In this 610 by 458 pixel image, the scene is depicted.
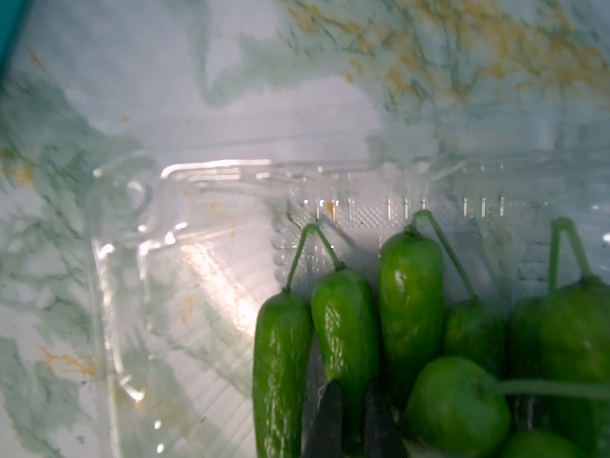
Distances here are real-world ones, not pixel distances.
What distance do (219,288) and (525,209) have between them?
0.117 meters

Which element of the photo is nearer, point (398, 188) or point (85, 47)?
point (398, 188)

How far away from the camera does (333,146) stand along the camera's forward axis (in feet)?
0.351

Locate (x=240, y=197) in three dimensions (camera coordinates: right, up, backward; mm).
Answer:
(-23, 11, -118)

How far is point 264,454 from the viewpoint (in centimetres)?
10.0

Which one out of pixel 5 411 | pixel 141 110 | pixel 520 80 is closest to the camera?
pixel 520 80

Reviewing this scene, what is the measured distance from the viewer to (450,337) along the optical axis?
90mm

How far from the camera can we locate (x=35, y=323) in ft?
0.482

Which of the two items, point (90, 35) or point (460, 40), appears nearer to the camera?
point (460, 40)

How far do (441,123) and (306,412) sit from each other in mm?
110

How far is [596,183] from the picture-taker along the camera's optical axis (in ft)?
0.291

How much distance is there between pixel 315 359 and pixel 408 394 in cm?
3.7

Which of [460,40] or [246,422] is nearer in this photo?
[460,40]

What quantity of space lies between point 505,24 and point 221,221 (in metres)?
0.117

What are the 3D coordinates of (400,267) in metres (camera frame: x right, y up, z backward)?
(0.029, -0.011, -0.087)

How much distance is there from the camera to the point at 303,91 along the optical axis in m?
0.107

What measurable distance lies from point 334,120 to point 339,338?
69 millimetres

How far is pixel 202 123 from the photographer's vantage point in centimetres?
11.7

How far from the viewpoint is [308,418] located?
0.378 ft

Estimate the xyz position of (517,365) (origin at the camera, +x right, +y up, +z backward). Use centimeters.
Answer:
(6.8, -4.1, -8.9)

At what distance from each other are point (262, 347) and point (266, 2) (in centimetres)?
11.0

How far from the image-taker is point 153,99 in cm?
12.1

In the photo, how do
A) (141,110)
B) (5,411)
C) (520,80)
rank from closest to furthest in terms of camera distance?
(520,80), (141,110), (5,411)
